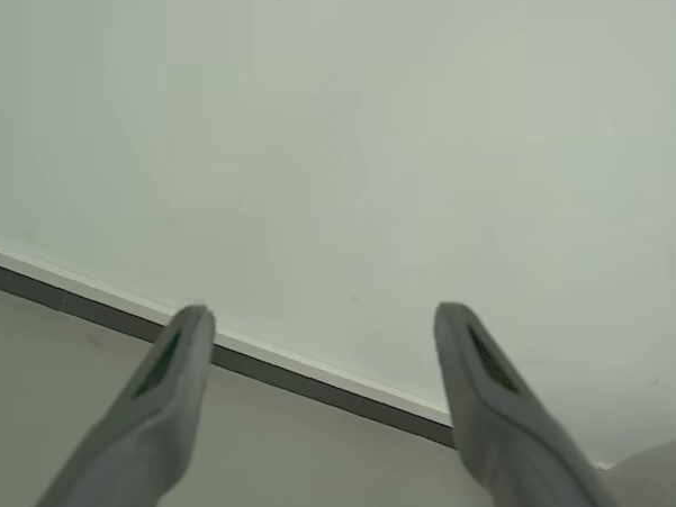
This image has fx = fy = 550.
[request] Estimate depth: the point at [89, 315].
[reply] The camera is 76.6 centimeters from the point at [89, 315].
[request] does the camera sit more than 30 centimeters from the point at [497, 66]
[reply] Yes.
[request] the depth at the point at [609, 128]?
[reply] Depth: 65.3 centimeters.
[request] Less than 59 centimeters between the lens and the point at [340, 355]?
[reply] No.
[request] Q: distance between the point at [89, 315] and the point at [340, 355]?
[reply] I get 36.9 centimeters.
